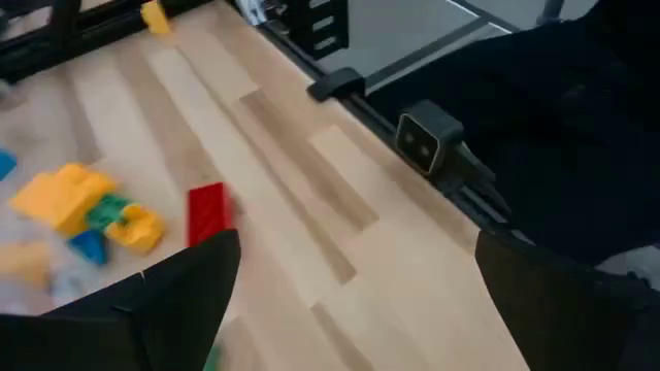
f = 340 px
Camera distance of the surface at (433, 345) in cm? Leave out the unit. 21.4
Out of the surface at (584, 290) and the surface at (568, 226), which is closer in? surface at (584, 290)
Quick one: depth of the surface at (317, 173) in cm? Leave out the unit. 30.0
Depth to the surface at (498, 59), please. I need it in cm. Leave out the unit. 61.6
